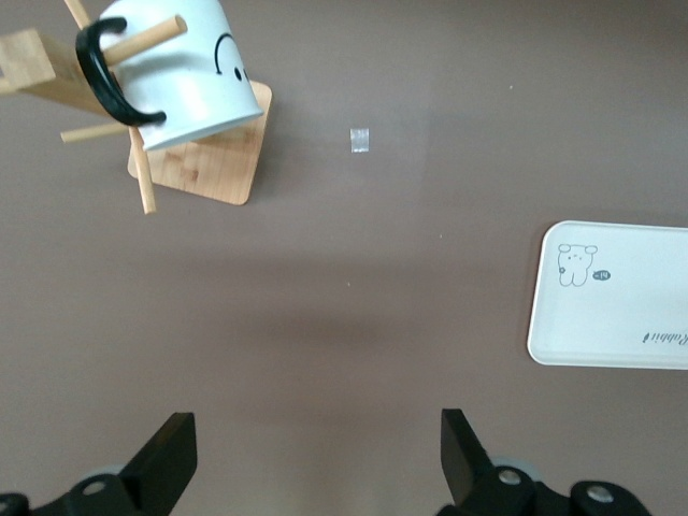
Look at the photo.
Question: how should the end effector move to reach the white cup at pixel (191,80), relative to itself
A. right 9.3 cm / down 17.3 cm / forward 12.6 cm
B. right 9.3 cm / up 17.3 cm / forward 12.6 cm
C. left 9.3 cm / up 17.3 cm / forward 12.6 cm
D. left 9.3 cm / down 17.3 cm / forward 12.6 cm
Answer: C

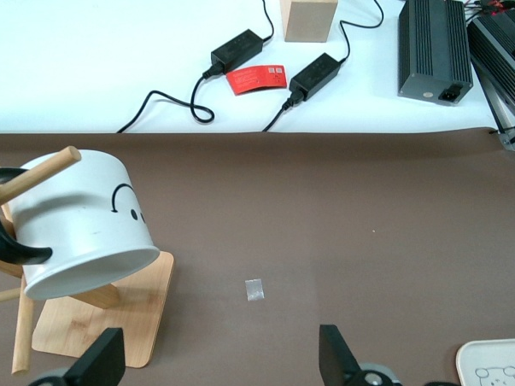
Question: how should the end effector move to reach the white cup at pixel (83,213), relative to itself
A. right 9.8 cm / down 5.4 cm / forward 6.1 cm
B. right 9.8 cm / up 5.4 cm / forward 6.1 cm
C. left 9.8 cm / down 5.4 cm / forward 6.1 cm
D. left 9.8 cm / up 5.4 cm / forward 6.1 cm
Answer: D

